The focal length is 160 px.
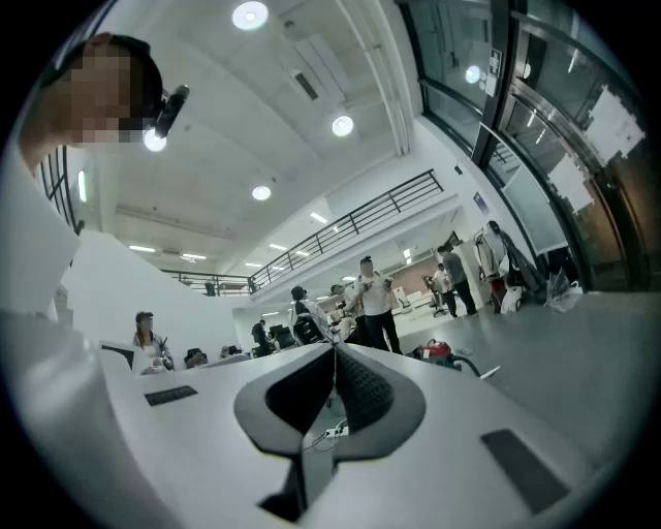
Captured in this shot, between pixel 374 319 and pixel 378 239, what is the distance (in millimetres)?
2407

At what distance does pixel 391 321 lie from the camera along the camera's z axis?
2216mm

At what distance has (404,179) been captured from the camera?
157.61 inches

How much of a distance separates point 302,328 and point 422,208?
12.433 ft

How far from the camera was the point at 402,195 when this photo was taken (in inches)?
157.15

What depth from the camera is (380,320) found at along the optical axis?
2.221 m

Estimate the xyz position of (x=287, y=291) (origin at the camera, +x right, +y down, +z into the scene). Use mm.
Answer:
(-1697, 912, 5441)

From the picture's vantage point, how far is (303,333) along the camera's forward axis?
1.740 meters

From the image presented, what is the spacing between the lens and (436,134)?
2.492 meters

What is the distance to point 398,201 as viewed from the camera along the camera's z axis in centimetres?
404.0

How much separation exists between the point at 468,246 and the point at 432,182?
200.6cm

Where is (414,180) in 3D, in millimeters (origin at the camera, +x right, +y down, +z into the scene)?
(2277, -2466, 3842)

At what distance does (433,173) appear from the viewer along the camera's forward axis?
362.5 centimetres

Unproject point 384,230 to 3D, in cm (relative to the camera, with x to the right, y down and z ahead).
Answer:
(130.8, -93.6, 393.3)

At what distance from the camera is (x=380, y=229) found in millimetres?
3914
